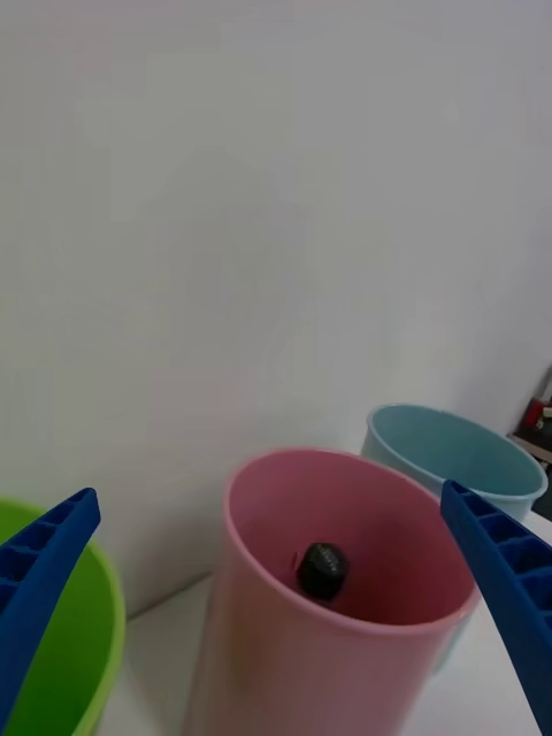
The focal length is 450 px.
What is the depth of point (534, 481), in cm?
40.6
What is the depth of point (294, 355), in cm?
44.3
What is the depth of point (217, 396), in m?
0.391
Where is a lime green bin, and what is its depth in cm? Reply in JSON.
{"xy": [71, 675], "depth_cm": 23.5}
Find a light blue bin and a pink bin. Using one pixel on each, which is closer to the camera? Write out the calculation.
Light blue bin: at (431, 449), depth ≈ 51.8 cm
Pink bin: at (261, 652), depth ≈ 24.3 cm
Comparison: 24.3 < 51.8
Closer to the camera: pink bin
